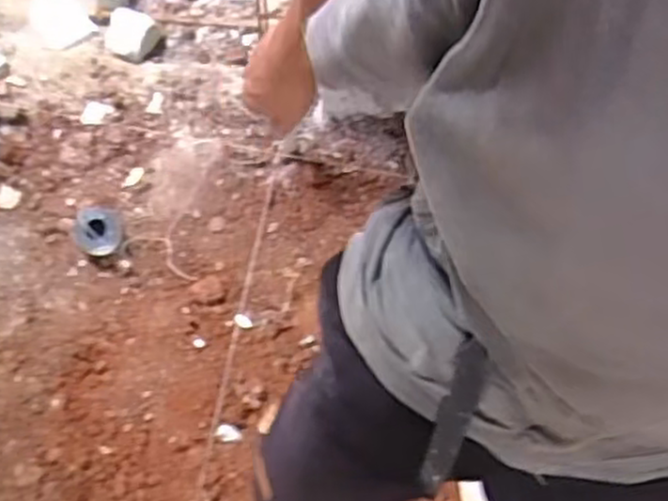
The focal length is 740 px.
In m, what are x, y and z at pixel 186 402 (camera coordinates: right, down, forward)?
(-0.265, 0.274, 1.340)

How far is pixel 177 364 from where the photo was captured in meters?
1.368

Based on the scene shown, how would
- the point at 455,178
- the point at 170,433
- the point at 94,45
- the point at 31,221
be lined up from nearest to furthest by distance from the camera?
the point at 455,178
the point at 170,433
the point at 31,221
the point at 94,45

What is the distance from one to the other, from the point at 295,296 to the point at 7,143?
0.697 metres

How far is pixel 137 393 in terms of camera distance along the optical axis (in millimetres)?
1339

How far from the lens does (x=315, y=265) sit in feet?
4.832

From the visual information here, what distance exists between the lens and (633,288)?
0.261 meters

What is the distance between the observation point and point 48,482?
1280mm

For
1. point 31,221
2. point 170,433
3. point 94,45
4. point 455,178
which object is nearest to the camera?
point 455,178

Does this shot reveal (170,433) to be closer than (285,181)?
Yes

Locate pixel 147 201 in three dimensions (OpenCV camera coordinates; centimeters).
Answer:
(-37.8, -9.9, 150.1)

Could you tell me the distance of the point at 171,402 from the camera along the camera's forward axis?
1.335m

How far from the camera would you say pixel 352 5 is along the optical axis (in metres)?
0.331

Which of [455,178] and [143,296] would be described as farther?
[143,296]

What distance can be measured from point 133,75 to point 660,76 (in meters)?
1.567

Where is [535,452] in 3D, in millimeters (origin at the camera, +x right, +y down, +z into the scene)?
(154, 154, 572)

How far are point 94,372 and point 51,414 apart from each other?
4.01 inches

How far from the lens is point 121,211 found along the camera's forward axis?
4.894ft

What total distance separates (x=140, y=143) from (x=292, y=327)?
510 millimetres

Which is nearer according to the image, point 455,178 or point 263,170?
point 455,178

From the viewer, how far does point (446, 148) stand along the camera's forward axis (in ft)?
0.931

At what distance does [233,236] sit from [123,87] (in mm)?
435

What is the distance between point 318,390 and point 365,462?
0.254 ft
